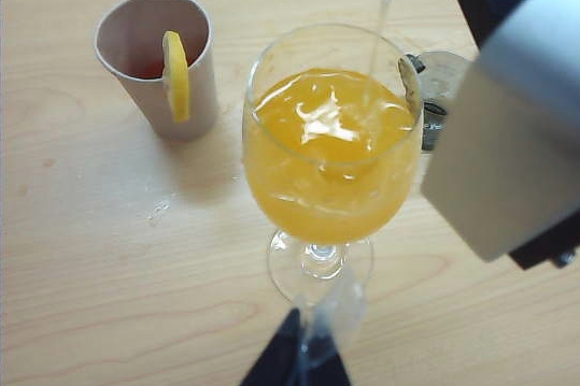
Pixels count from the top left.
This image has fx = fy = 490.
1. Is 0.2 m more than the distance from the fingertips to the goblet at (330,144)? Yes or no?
yes
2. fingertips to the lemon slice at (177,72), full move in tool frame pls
left: 3.5 in, then down: 0.9 in, then forward: 7.4 in
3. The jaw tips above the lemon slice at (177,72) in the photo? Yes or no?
no
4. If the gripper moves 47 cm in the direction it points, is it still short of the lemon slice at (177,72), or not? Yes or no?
no
